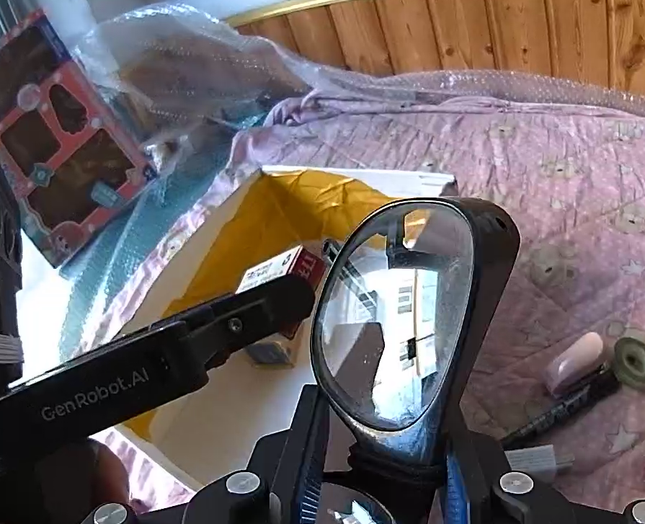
nearer of pixel (228, 416) and pixel (235, 147)	pixel (228, 416)
direct distance pixel (235, 147)–pixel (408, 365)	29.3 inches
nearer item, pixel (123, 248) vs pixel (630, 14)	pixel (630, 14)
